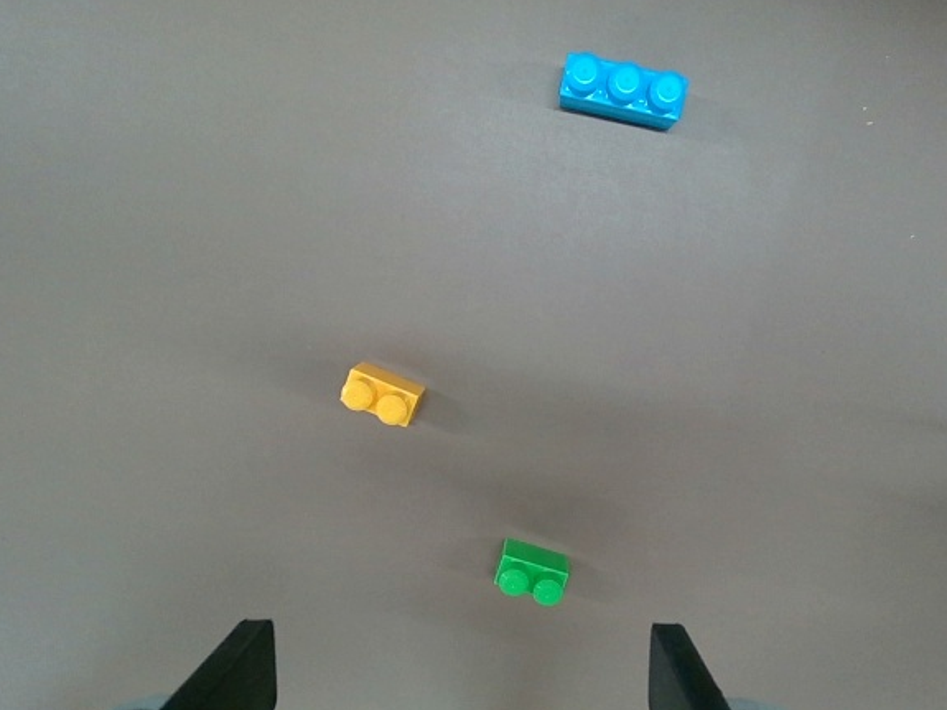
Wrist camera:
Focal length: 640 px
(1) I'm teleoperating. How do I nudge the gripper in its own frame to get to the yellow block?
Solution: 10.0 centimetres left / 3.3 centimetres up / 38.9 centimetres forward.
(2) Using the camera on my hand, how far up or down is the blue brick @ (626,93) from where I point?
Solution: 26.2 centimetres up.
(3) Give the depth of the blue brick @ (626,93) relative to the camera.
Solution: 47.7 centimetres.
(4) What is the Euclidean distance from the gripper fingertips to the green brick @ (536,570)?
Solution: 42.9 centimetres.
(5) Looking at the image, how far left or right of the fingertips is the blue brick @ (626,93)?
Solution: 10.0 centimetres right.
